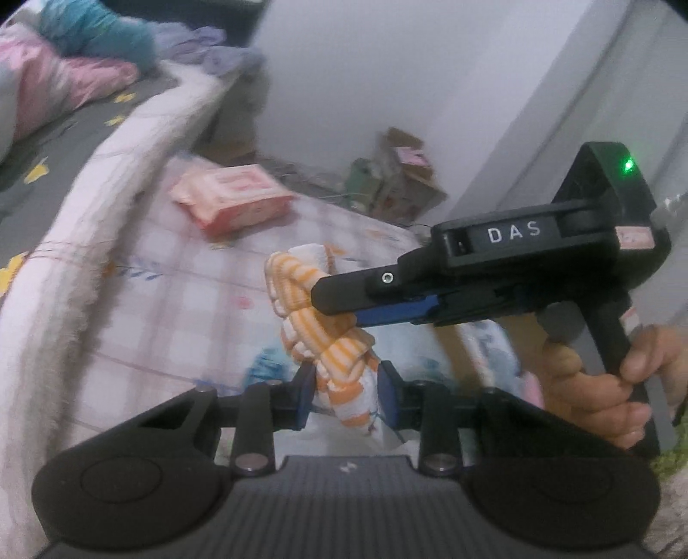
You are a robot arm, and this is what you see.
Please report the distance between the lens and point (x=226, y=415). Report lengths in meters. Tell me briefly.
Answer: The depth of point (x=226, y=415) is 0.090 meters.
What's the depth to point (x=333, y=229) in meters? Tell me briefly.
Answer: Point (x=333, y=229) is at a depth of 0.603 meters.
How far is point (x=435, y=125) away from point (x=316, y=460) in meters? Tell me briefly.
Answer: The estimated distance from point (x=316, y=460) to point (x=435, y=125) is 2.185 meters.
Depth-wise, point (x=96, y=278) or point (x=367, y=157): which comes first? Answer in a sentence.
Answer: Of point (x=96, y=278) and point (x=367, y=157), the lower depth value goes to point (x=96, y=278).
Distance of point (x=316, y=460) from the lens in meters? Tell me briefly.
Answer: The camera's distance to point (x=316, y=460) comes out to 0.061 meters.
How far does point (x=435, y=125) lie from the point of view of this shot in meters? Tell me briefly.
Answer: The camera sees point (x=435, y=125) at a depth of 1.843 meters.
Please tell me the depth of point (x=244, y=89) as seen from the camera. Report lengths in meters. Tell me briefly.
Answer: In camera coordinates, point (x=244, y=89) has a depth of 1.546 meters.
